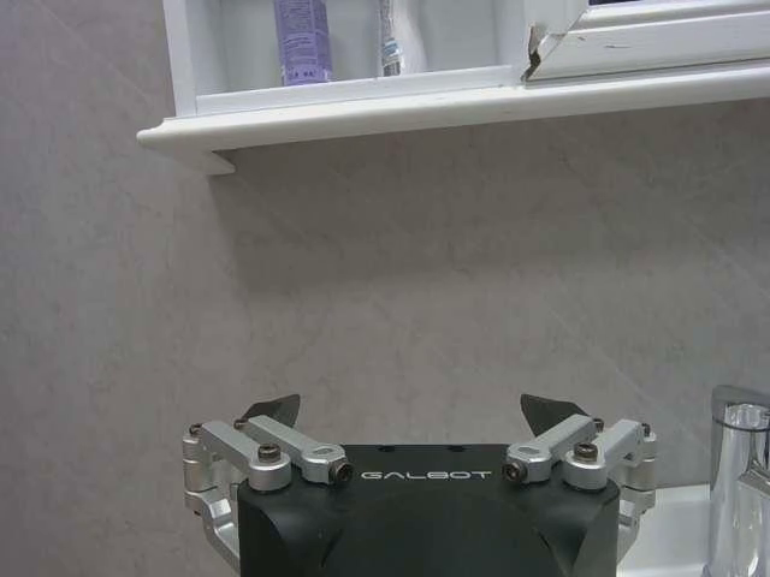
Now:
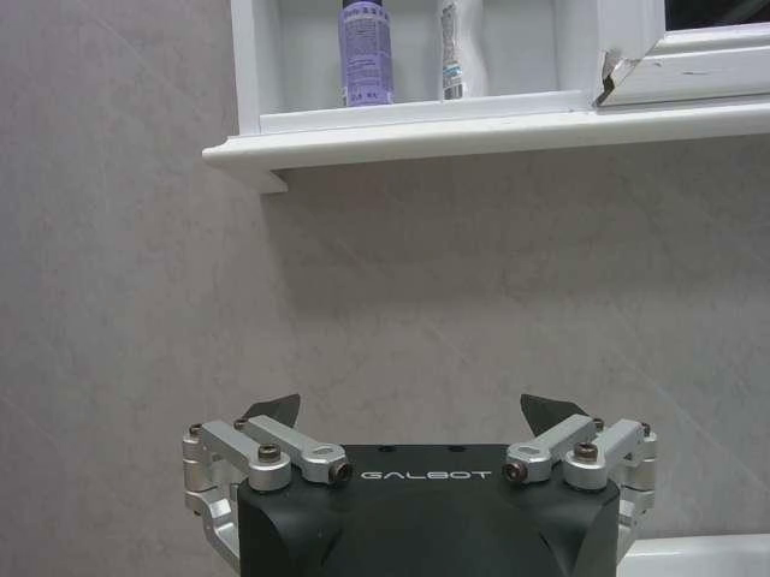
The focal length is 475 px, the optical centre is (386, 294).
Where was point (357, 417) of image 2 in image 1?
[313, 392]
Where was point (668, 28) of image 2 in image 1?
[590, 2]
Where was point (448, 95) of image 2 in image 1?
[386, 72]
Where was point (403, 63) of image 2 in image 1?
[345, 40]
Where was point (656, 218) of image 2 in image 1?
[595, 189]
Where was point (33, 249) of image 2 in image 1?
out of view
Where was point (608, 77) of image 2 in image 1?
[534, 52]
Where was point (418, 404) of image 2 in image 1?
[371, 377]
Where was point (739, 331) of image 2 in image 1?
[674, 296]
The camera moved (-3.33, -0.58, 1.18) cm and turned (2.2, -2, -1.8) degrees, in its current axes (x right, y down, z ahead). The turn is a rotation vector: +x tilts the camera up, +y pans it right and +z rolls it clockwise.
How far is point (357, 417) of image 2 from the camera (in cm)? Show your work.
Same point in image 1: (313, 392)
Lens distortion: small
Corrected for the turn = (313, 392) rotated by (-2.2, 2, 1.8) degrees = (326, 409)
Parallax in x = 326 − 357 = -31 px
Pixels from centre = 326 − 386 = -60 px
Depth = (focal length × move right − pixels from centre × move ahead) / parallax = (475 × (-3.33) − (-60) × 1.18) / (-31) = (-1581.75 − (-70.8)) / (-31) = -1510.95 / (-31) = 48.7 cm
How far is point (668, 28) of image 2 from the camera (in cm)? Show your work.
Same point in image 1: (590, 2)
Lens distortion: small
Corrected for the turn = (590, 2) rotated by (-2.2, 2, 1.8) degrees = (614, 29)
Parallax in x = 614 − 668 = -54 px
Pixels from centre = 614 − 386 = 228 px
Depth = (focal length × move right − pixels from centre × move ahead) / parallax = (475 × (-3.33) − 228 × 1.18) / (-54) = (-1581.75 − 269.04) / (-54) = -1850.79 / (-54) = 34.3 cm
